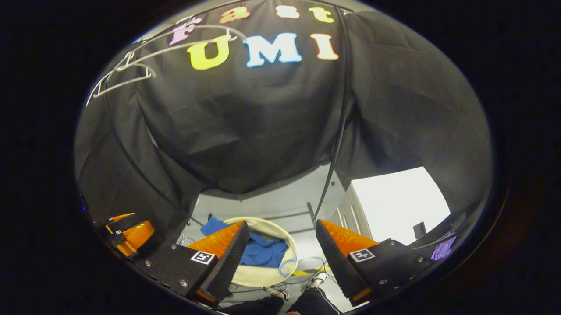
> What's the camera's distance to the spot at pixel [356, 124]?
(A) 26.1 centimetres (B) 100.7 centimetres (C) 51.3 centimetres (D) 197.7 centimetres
B
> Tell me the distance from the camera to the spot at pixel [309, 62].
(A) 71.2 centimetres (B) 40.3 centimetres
A
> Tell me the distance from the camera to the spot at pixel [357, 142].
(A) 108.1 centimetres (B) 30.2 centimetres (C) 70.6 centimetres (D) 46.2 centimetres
A
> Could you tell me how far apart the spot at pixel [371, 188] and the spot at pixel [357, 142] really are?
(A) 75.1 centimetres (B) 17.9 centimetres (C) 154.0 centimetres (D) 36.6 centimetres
A
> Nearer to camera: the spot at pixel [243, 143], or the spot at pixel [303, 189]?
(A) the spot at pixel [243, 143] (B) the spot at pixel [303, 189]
A
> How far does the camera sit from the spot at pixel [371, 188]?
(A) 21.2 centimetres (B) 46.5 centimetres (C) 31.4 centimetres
B
